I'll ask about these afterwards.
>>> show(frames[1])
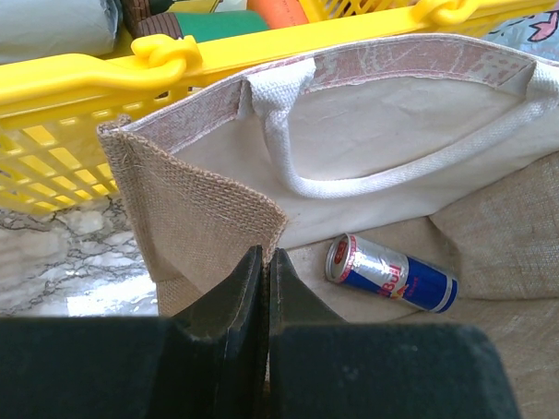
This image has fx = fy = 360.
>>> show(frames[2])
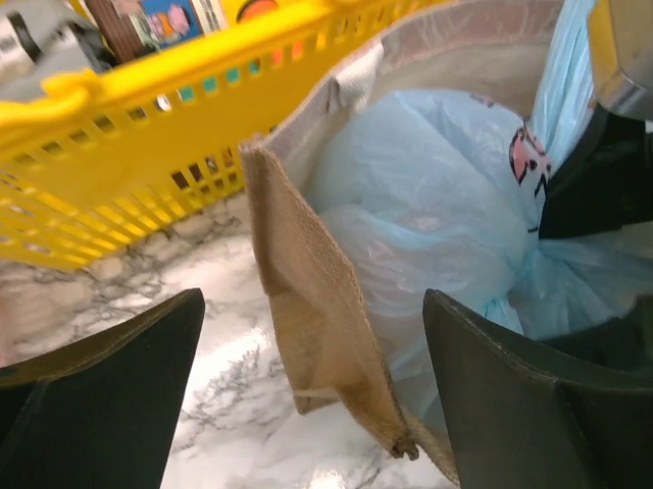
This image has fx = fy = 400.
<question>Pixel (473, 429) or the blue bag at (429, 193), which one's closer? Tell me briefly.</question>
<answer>Pixel (473, 429) is nearer.</answer>
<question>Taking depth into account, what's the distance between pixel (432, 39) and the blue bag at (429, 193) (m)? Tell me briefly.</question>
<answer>Straight line: 0.103 meters.</answer>
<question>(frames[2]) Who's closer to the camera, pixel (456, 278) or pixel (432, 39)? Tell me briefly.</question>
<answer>Pixel (456, 278) is closer.</answer>
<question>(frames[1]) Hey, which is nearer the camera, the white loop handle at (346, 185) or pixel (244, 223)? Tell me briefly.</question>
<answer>It looks like pixel (244, 223) is nearer.</answer>
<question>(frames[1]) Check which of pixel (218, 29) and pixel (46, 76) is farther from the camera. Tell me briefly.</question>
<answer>Pixel (218, 29) sits farther back.</answer>
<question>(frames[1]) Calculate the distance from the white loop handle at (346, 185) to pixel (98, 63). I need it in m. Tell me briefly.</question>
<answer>Somewhere around 0.197 meters.</answer>
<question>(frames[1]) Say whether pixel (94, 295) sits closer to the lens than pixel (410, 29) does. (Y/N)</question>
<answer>N</answer>
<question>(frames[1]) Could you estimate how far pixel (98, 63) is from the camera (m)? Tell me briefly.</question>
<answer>It's roughly 0.131 meters from the lens.</answer>
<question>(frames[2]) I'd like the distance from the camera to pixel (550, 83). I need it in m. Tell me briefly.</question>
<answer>That's 0.222 meters.</answer>
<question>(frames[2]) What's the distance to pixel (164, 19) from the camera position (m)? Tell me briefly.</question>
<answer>That's 0.370 meters.</answer>
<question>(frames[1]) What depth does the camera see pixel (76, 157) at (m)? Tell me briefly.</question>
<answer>It's roughly 0.218 meters from the lens.</answer>
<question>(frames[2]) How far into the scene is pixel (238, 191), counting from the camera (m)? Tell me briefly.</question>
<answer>Roughly 0.435 meters.</answer>
